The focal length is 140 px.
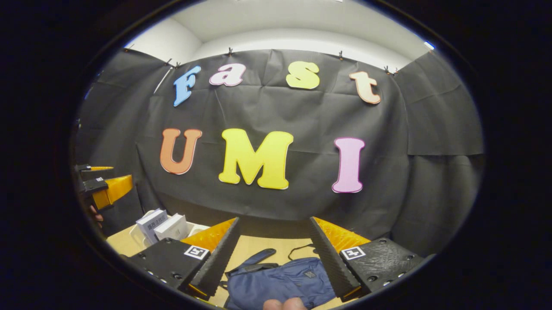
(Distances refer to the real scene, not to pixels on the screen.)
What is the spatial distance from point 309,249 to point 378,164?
0.624 meters

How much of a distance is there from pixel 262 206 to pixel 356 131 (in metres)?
0.639

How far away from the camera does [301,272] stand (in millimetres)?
390

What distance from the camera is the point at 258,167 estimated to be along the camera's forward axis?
68.3cm

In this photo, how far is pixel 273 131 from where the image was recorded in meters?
0.668

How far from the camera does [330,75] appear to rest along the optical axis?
1.975 ft

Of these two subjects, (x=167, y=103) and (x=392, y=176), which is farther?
(x=167, y=103)

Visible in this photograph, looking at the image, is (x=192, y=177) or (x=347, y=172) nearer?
(x=347, y=172)

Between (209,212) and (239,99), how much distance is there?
0.727 metres

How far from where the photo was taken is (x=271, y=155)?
2.209 ft

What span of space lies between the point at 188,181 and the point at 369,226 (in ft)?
3.571

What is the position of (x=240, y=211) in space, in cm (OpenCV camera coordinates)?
(-16.3, 24.7, 68.5)

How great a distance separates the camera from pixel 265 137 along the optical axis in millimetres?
674

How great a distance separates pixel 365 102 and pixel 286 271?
3.299 ft

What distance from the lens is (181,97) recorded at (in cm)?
67.4

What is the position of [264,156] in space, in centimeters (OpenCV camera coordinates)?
(-4.1, -6.7, 67.8)

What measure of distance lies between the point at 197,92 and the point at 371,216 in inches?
52.24

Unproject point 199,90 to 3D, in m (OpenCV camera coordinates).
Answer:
(-0.458, -0.556, 0.679)

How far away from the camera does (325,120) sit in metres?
0.637

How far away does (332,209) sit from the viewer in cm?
63.7
